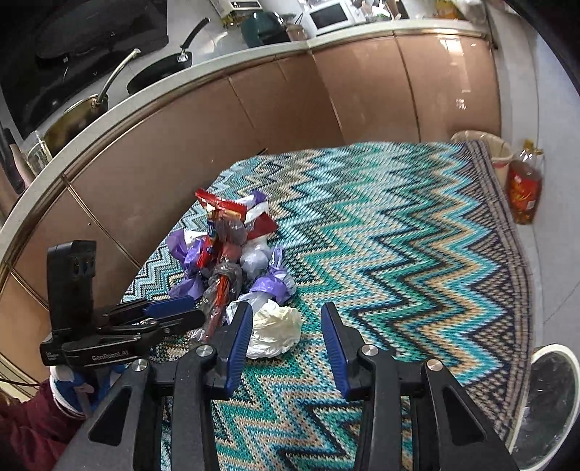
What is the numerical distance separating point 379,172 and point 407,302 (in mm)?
211

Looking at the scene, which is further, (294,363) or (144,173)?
(144,173)

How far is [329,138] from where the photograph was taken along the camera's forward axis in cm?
105.1

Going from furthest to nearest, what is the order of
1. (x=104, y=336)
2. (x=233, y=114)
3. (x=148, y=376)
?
1. (x=233, y=114)
2. (x=104, y=336)
3. (x=148, y=376)

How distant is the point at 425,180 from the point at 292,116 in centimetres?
75.8

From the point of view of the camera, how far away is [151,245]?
514 mm

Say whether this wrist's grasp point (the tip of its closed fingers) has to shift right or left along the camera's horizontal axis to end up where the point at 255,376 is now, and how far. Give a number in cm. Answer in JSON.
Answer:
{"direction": "left", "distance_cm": 2.8}

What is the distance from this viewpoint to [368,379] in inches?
2.63

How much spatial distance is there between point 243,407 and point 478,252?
0.255 m

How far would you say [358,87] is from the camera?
85.4cm

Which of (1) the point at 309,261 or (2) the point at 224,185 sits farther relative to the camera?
(2) the point at 224,185

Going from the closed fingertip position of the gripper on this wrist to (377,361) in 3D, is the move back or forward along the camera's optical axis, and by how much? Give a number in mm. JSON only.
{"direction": "back", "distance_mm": 59}

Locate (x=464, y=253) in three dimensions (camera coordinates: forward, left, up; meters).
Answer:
(0.162, -0.168, -0.001)

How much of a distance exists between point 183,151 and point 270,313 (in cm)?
55.8

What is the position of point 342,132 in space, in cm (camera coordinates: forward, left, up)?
(113.7, -32.5, 69.4)

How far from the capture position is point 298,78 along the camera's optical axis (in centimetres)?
78.9

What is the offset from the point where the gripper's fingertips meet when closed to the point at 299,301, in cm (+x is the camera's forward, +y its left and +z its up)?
(8.1, -1.2, -1.0)

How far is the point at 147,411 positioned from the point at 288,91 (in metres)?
1.027

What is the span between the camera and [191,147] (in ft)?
1.770

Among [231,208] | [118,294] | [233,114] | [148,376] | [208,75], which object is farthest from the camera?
[233,114]

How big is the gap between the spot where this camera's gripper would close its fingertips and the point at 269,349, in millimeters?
59

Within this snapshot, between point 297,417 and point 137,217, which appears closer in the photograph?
point 297,417

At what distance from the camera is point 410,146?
30.4cm

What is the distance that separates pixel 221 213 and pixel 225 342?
160 millimetres

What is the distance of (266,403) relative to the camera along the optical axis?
5.98 inches

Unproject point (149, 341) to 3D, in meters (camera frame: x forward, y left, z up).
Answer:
(0.141, 0.107, -0.070)

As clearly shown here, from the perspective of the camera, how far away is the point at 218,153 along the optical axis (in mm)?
611
